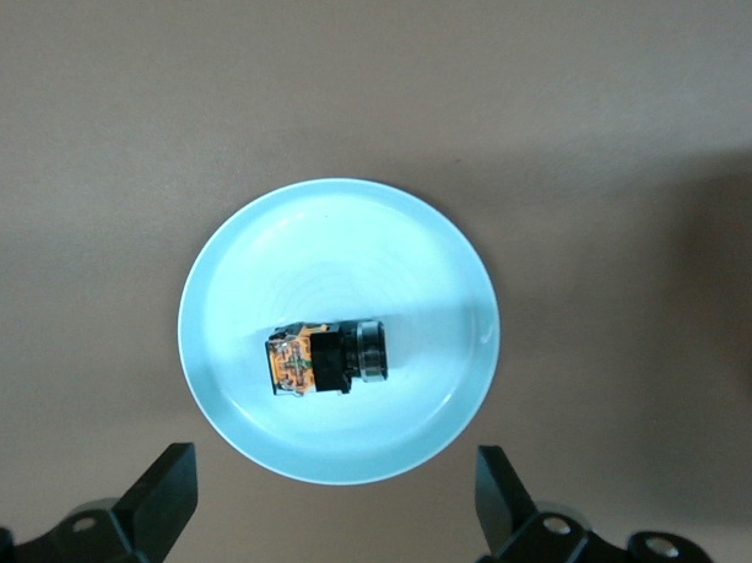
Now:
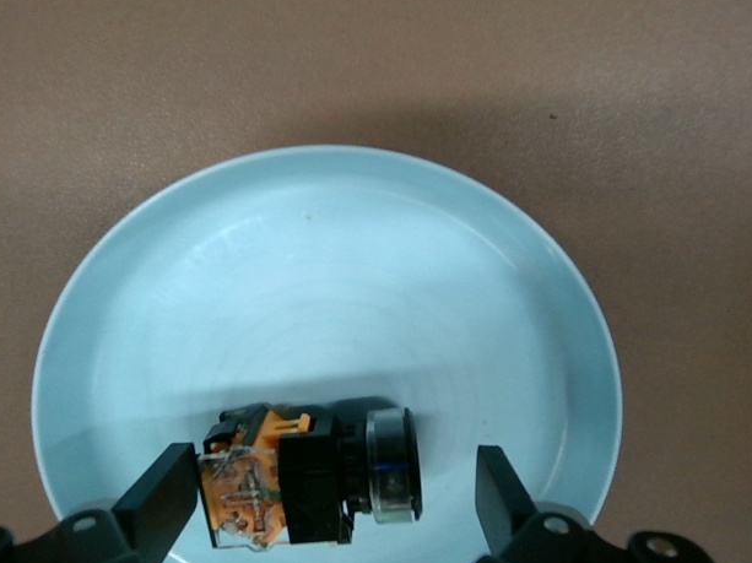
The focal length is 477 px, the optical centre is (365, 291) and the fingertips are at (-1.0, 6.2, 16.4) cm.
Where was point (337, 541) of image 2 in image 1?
[342, 391]
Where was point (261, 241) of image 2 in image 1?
[300, 229]
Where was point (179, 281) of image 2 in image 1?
[254, 251]
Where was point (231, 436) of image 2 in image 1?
[284, 333]
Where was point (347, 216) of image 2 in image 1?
[348, 216]
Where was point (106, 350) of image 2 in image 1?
[214, 290]
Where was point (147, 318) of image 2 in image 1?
[237, 272]
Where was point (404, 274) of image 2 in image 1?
[379, 247]
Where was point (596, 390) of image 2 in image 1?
[485, 313]
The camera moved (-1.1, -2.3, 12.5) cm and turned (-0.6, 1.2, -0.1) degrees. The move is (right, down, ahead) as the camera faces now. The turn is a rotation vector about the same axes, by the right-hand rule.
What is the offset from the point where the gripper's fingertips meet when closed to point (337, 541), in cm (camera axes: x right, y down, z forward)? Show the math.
In image 1: (342, 391)
Lens distortion: small
Without the rotation = (342, 391) rotated by (0.6, -1.2, 0.1) degrees = (332, 386)
Disparity in y = 386 - 541 = -155 px
Pixels from centre = 386 - 291 = 95 px
Depth = (focal length * move down - pixels from centre * move ahead) / disparity = (477 * (-2.3) - 95 * 12.5) / (-155) = (-1097.1 - 1187.5) / (-155) = -2284.6 / (-155) = 14.7 cm
Right of the camera = (x - centre x) * depth / focal length = (337 - 365) * 14.7 / 477 = -0.9 cm
Down from the camera = (y - centre y) * depth / focal length = (541 - 291) * 14.7 / 477 = 7.7 cm
Offset = (right, down, depth) - fingertips = (-0.9, 7.7, 14.7) - (-1.0, 6.2, 16.4) = (0.1, 1.5, -1.7) cm
Would the fingertips close on that exact spot? maybe
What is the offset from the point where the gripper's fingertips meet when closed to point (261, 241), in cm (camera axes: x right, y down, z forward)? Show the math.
In image 1: (300, 229)
Lens distortion: small, but the parallax is too slight for a reliable depth
Estimated depth ~ 14.8 cm
Right of the camera = (x - centre x) * depth / focal length = (261 - 365) * 14.8 / 477 = -3.2 cm
Down from the camera = (y - centre y) * depth / focal length = (241 - 291) * 14.8 / 477 = -1.6 cm
Offset = (right, down, depth) - fingertips = (-3.2, -1.6, 14.8) - (-1.0, 6.2, 16.4) = (-2.2, -7.8, -1.6) cm
Would the fingertips close on that exact spot? no
